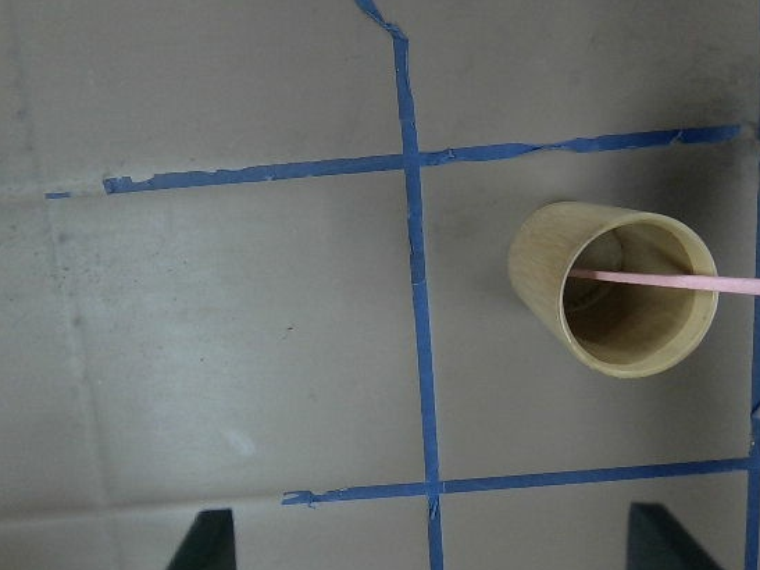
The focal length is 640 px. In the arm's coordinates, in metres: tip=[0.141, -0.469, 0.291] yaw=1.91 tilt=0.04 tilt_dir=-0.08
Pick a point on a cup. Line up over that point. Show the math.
Cup: at (624, 330)
Going straight down, the gripper lands at: (404, 316)
Error right in the image: about 0.128 m
Error up in the image: about 0.003 m
Image right, in the arm's axes = (cos(yaw), sin(yaw)) = (cos(1.91), sin(1.91)) = (-0.333, 0.943)
Image up, in the arm's axes = (-sin(yaw), cos(yaw)) = (-0.943, -0.333)
Move = error right * image right + error up * image up = 0.128 * (-0.333, 0.943) + 0.003 * (-0.943, -0.333) = (-0.045, 0.120) m
Target = tip + move = (0.141, -0.469) + (-0.045, 0.120) = (0.096, -0.349) m
Distance to move = sqrt((-0.045)^2 + 0.120^2) = 0.128 m
Lined up before moving (within 0.02 m)? 0.128 >= 0.02, so no
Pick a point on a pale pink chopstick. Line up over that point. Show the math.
Pale pink chopstick: at (717, 284)
Going straight down, the gripper lands at: (404, 316)
Error right in the image: about 0.149 m
Error up in the image: about 0.038 m
Image right, in the arm's axes = (cos(yaw), sin(yaw)) = (cos(1.91), sin(1.91)) = (-0.333, 0.943)
Image up, in the arm's axes = (-sin(yaw), cos(yaw)) = (-0.943, -0.333)
Move = error right * image right + error up * image up = 0.149 * (-0.333, 0.943) + 0.038 * (-0.943, -0.333) = (-0.085, 0.128) m
Target = tip + move = (0.141, -0.469) + (-0.085, 0.128) = (0.056, -0.341) m
Distance to move = sqrt((-0.085)^2 + 0.128^2) = 0.154 m
Lined up before moving (within 0.02 m)? 0.154 >= 0.02, so no
